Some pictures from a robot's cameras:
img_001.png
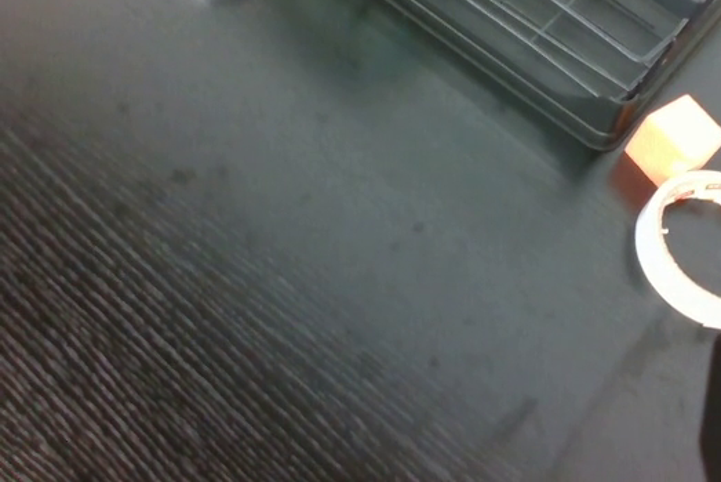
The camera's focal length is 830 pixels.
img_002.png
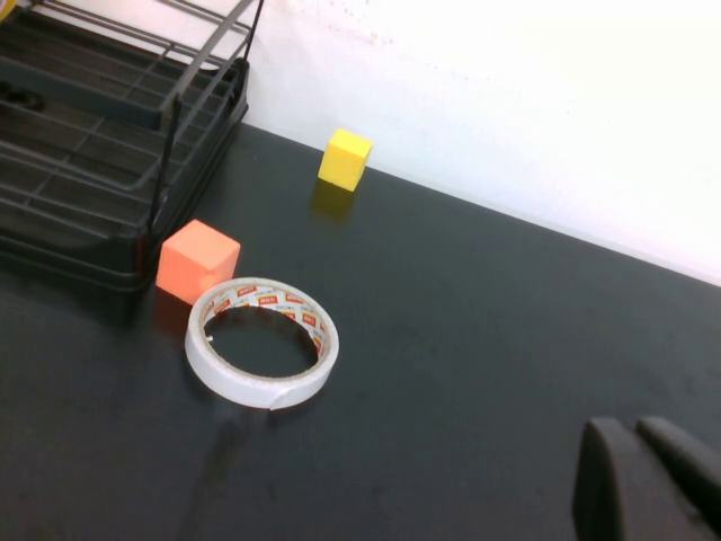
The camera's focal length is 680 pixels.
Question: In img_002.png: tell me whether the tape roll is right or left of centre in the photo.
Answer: left

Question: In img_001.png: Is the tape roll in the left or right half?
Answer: right

